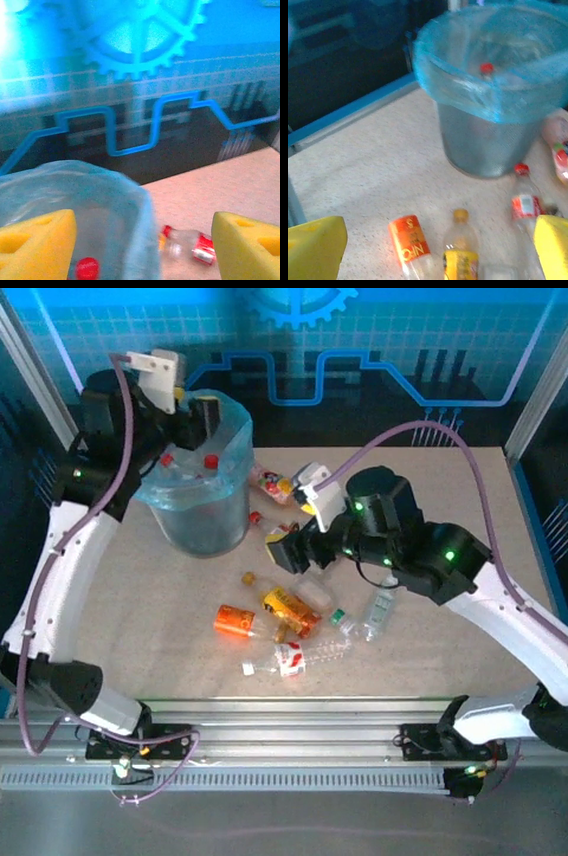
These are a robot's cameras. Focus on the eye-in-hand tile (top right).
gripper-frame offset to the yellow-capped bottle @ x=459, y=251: Right: 3.7 centimetres, down: 25.8 centimetres, forward: 19.2 centimetres.
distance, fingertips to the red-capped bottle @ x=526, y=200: 38.1 centimetres.
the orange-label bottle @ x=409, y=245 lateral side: Left.
